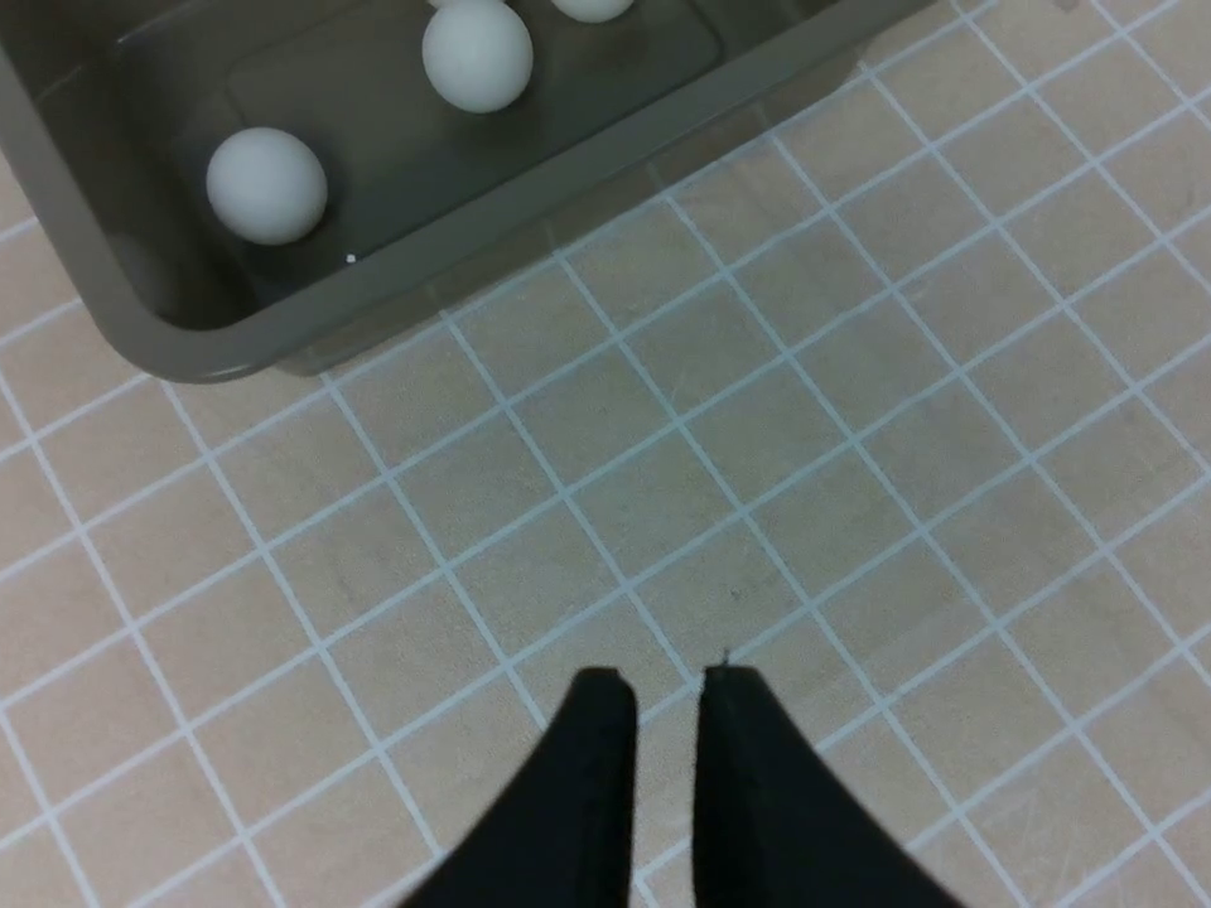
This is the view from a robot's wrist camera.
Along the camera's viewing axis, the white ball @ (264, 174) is 391 mm out.
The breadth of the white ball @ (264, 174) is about 39 mm.
